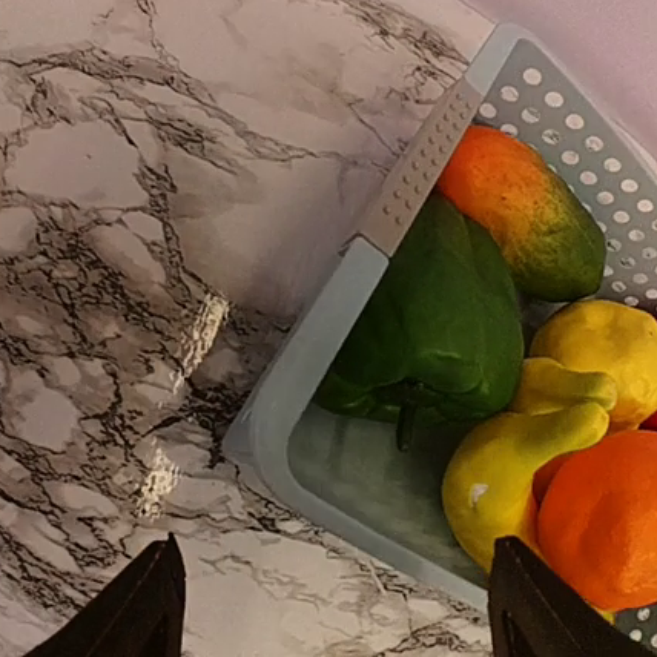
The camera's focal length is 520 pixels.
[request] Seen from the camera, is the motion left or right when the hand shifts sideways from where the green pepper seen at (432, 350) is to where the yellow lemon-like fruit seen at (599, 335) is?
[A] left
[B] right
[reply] B
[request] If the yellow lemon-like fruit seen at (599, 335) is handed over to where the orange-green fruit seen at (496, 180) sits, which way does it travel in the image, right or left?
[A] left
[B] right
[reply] A
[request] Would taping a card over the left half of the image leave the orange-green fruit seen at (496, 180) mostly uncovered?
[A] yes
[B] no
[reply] A
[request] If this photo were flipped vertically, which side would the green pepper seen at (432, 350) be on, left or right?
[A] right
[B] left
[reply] A
